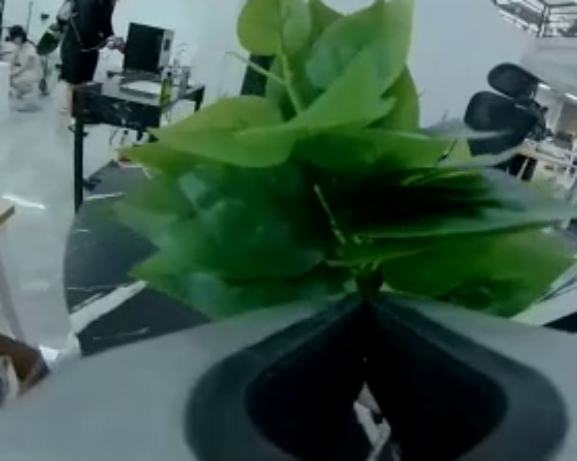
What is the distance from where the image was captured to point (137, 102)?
1461 millimetres

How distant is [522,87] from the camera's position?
102.3 cm

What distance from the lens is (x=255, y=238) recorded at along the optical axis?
5.35 inches

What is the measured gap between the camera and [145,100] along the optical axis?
1528mm

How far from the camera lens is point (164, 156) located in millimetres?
149

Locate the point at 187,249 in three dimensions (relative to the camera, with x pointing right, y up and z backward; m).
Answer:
(-0.045, -0.009, -0.144)

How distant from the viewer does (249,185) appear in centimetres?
13.3

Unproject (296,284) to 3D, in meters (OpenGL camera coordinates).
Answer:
(0.003, -0.024, -0.143)

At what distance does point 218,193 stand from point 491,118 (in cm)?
145.6

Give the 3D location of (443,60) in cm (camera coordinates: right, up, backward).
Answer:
(198.8, 218.1, -329.7)

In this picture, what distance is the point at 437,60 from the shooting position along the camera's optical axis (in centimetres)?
328.9

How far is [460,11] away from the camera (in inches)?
117.02

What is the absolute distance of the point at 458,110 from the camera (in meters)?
3.678
